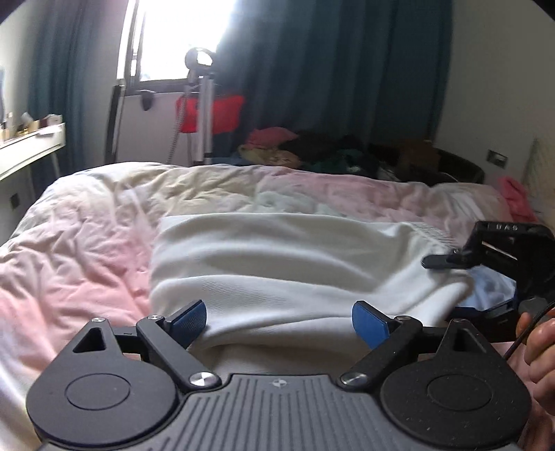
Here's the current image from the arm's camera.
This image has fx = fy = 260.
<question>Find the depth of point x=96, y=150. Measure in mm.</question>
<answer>1476</answer>
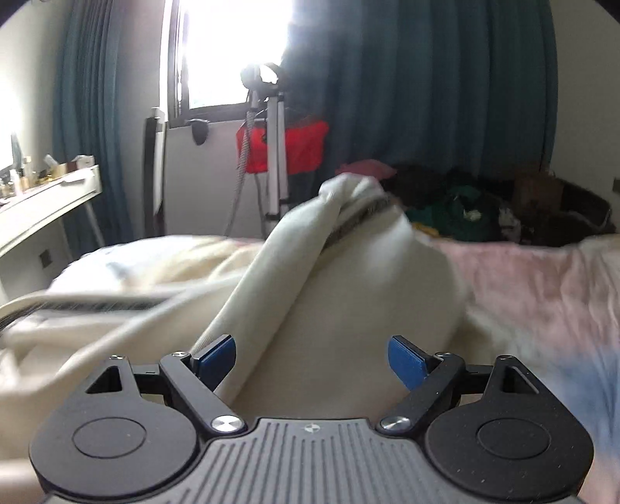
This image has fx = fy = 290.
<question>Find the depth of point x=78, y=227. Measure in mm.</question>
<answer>1425</answer>
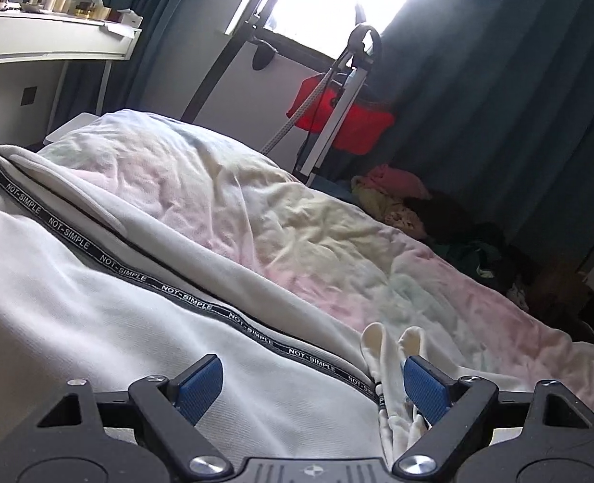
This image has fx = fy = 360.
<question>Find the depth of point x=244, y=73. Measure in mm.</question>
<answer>1628</answer>
